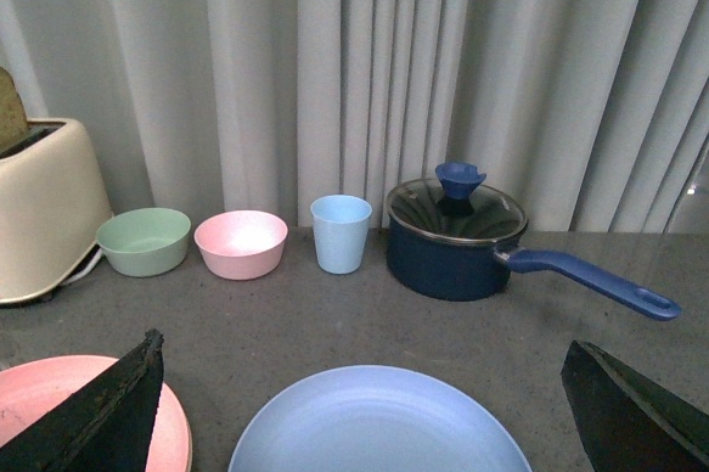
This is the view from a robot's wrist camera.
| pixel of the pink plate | (4, 415) |
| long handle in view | YES |
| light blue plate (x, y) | (382, 460) |
